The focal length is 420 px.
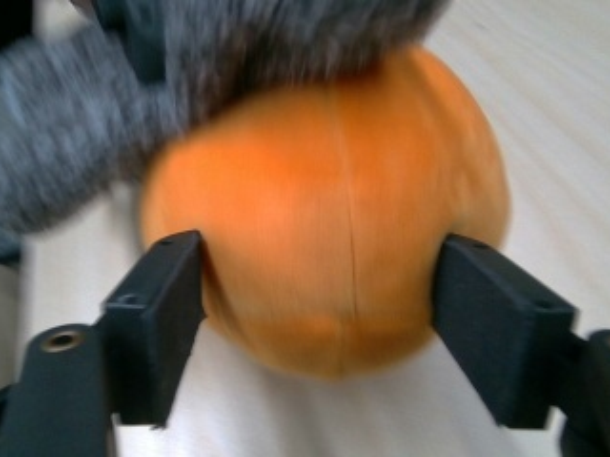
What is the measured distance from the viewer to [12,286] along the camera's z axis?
0.284m

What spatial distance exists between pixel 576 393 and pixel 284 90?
0.291 ft

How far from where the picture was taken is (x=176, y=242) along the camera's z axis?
87 millimetres

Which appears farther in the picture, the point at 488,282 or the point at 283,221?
the point at 283,221

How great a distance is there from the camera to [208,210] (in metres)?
0.105

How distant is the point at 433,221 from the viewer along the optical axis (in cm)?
9.2

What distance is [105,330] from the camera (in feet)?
0.208

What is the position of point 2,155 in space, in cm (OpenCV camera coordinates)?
(-8.5, -2.1, 11.0)

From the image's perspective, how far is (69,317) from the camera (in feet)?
0.623

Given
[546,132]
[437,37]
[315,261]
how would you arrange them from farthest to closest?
[437,37] > [546,132] > [315,261]

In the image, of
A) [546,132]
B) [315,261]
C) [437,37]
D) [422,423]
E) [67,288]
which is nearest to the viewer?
[315,261]

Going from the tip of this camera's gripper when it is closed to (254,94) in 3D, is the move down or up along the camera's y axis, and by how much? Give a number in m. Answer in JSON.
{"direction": "up", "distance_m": 0.042}

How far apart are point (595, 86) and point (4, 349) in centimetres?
43.1

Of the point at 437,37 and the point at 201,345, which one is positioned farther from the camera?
the point at 437,37

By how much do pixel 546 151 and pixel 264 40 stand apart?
0.220 m

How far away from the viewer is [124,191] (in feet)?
0.779

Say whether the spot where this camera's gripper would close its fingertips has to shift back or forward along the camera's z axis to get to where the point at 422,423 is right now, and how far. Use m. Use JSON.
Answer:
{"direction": "forward", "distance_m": 0.052}

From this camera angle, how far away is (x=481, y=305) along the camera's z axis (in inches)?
3.17

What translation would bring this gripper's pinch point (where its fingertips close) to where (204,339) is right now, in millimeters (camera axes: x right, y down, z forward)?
(-46, 43, 69)

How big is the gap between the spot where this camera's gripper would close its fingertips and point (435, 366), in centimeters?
9.9

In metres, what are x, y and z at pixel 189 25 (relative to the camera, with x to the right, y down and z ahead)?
(-0.025, -0.044, 0.089)

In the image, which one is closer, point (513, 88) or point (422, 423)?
point (422, 423)

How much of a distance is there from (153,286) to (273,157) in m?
0.048

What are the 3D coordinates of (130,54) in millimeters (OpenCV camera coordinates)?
(-46, -46, 105)

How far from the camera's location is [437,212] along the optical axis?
92mm

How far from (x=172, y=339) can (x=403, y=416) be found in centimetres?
12.5
